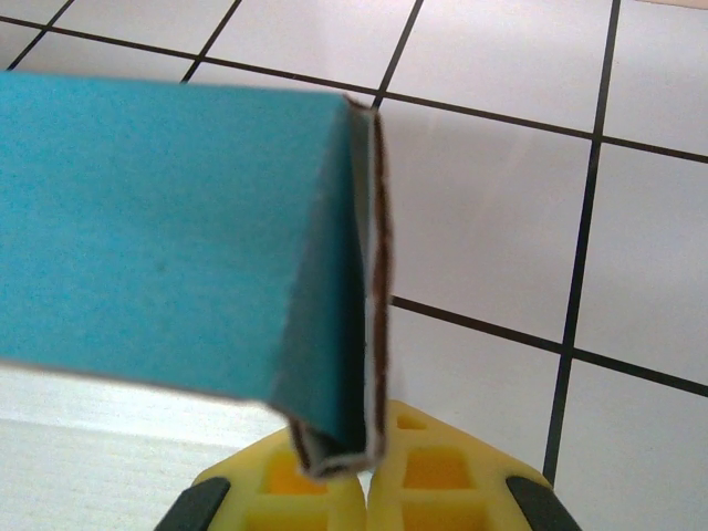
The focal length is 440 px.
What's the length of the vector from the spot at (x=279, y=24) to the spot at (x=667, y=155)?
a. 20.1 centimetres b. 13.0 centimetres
a
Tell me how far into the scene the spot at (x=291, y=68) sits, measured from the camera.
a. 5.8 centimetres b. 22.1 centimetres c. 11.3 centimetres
b
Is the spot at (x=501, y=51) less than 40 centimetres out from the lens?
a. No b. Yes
b
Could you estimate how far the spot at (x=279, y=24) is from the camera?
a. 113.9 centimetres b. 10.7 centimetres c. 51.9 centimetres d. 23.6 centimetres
d
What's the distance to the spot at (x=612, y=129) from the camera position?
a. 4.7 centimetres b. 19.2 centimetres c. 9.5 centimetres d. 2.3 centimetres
b
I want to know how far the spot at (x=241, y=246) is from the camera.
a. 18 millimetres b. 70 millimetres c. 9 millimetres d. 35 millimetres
d
